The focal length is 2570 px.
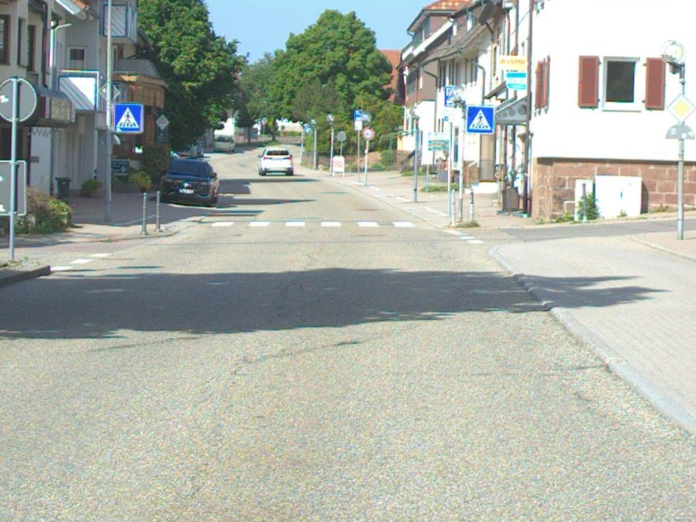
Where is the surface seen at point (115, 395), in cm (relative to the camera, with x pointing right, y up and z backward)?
(-162, -93, -1788)

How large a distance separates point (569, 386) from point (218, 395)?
2805 millimetres

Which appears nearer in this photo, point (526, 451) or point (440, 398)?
point (526, 451)

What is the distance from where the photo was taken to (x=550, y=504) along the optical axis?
12.0 m

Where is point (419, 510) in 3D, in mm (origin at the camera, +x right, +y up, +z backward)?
(329, -1138, -11812)

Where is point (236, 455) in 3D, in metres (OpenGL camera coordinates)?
(-0.61, -1.06, -14.15)

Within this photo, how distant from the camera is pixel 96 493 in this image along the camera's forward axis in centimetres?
1247

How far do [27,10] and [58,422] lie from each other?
56.1 m

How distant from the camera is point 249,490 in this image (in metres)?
12.5

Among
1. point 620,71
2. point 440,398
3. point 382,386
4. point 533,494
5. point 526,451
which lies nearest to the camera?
point 533,494

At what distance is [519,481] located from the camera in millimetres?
13032

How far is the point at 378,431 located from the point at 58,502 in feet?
12.1

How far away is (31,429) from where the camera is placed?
1556 centimetres

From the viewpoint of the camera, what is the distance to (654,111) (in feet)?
210

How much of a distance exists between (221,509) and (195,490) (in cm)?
56

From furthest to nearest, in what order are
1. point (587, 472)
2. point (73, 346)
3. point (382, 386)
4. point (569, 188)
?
point (569, 188) > point (73, 346) > point (382, 386) > point (587, 472)

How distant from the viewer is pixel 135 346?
75.7ft

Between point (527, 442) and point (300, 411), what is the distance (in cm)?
230

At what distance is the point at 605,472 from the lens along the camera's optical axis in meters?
13.4

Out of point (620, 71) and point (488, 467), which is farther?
point (620, 71)

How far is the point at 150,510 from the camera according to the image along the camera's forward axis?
11796 millimetres

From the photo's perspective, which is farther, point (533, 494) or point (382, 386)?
point (382, 386)

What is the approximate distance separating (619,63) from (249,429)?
49.0 m
